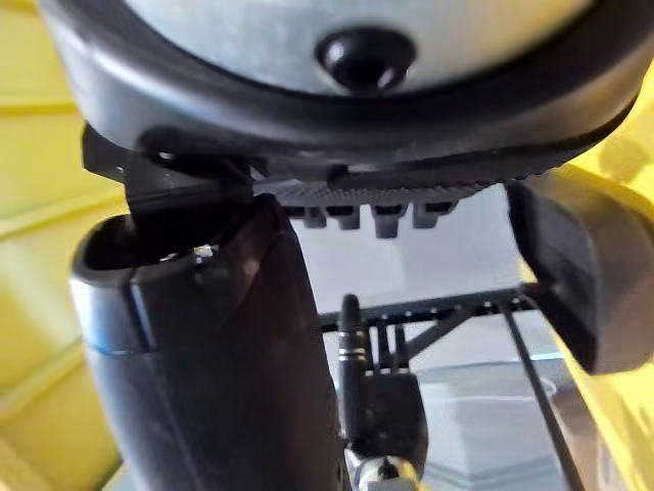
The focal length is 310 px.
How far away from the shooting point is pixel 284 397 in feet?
0.224

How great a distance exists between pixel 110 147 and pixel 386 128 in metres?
0.070

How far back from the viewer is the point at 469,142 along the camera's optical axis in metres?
0.058

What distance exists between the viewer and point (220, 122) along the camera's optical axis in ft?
0.179

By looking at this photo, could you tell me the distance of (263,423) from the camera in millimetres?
64

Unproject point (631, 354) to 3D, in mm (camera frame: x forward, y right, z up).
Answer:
(165, 162, -57)

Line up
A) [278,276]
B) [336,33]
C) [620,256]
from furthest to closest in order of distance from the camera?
1. [620,256]
2. [278,276]
3. [336,33]

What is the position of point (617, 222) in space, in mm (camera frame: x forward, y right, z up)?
(162, 151, 14)

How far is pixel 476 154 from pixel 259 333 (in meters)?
0.059

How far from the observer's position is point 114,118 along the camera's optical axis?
0.059 metres

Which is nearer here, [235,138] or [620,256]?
[235,138]

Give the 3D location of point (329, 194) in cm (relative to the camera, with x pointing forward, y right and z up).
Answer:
(8.4, -0.1, 1.5)

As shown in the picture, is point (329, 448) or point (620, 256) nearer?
point (329, 448)

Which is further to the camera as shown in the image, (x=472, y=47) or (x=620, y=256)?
(x=620, y=256)

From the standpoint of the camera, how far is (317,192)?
84 mm

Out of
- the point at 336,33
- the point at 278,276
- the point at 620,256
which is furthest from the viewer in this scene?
the point at 620,256

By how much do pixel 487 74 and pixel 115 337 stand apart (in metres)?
0.076

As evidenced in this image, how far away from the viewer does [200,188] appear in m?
0.062

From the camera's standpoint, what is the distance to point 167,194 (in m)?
0.063

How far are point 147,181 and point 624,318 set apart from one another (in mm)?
220

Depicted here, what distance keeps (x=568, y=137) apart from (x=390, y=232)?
86mm

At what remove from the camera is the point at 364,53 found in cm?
4.7
